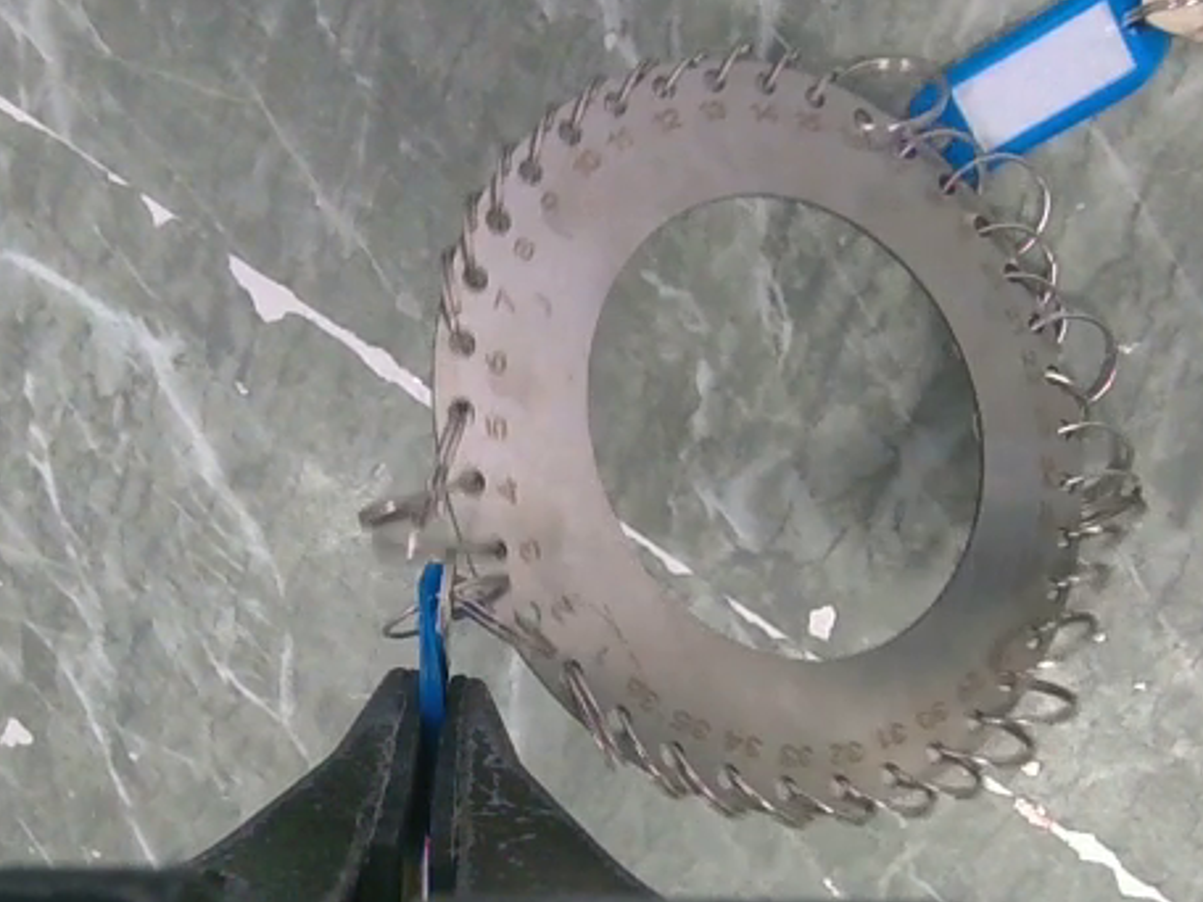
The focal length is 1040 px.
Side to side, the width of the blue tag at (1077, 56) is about 0.9 in.
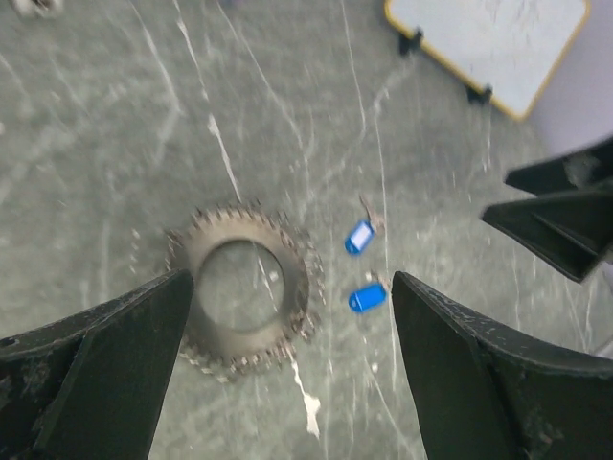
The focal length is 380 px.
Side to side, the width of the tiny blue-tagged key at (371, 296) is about 1.0 in.
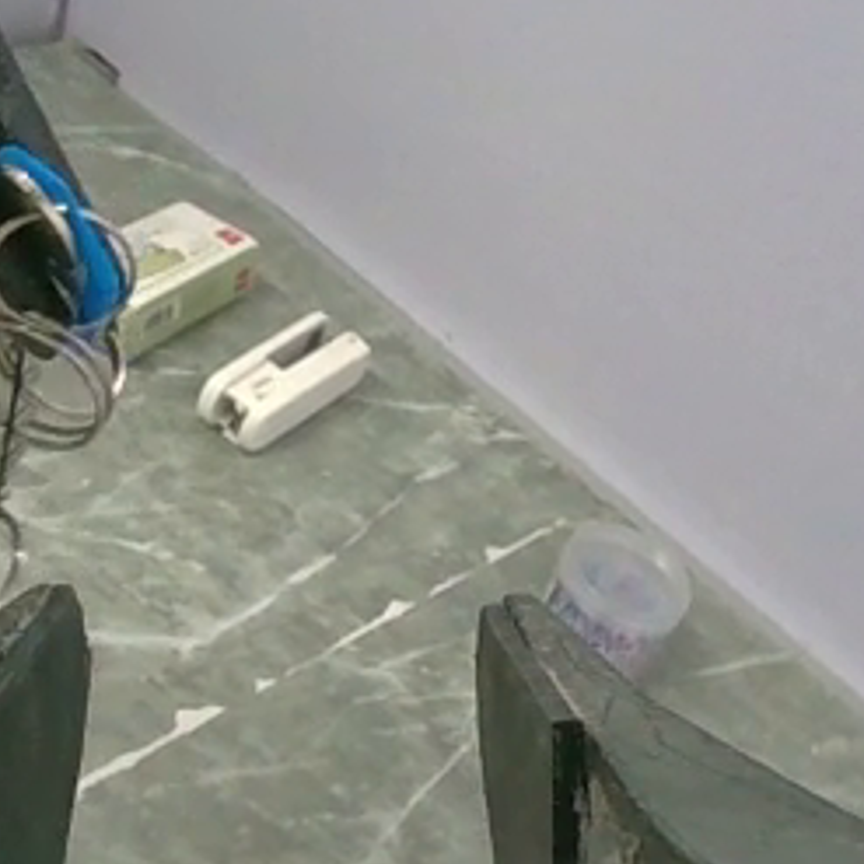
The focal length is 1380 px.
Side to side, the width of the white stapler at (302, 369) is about 1.7 in.
